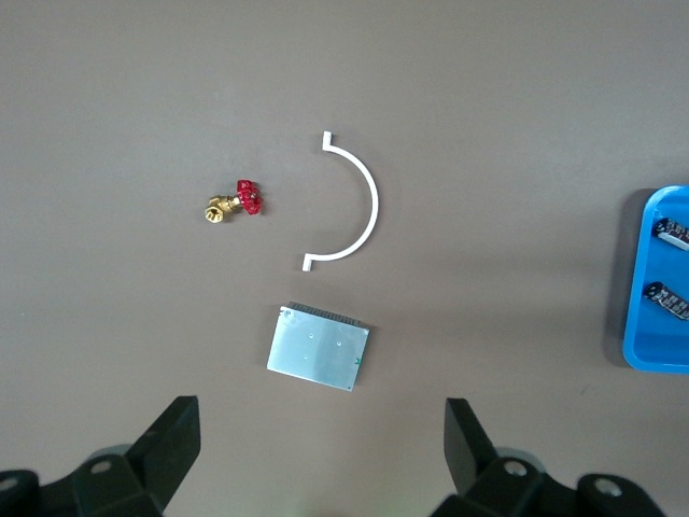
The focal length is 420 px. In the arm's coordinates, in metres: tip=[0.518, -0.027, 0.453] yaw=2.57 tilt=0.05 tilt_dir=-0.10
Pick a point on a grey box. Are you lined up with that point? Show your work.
Grey box: at (319, 344)
Spot straight below the gripper: (354, 270)
Offset right in the image ≈ -0.052 m
Offset up in the image ≈ -0.101 m
Image right, in the arm's axes = (cos(yaw), sin(yaw)) = (cos(2.57), sin(2.57)) = (-0.841, 0.541)
Image up, in the arm's axes = (-sin(yaw), cos(yaw)) = (-0.541, -0.841)
Move = offset right · image right + offset up · image up = -0.052 · (-0.841, 0.541) + (-0.101) · (-0.541, -0.841) = (0.098, 0.057) m
New position = tip + move = (0.518, -0.027) + (0.098, 0.057) = (0.616, 0.030) m
Length of the move = √(0.098² + 0.057²) = 0.113 m
Lined up (within 0.02 m)? 0.113 ≥ 0.02, so no
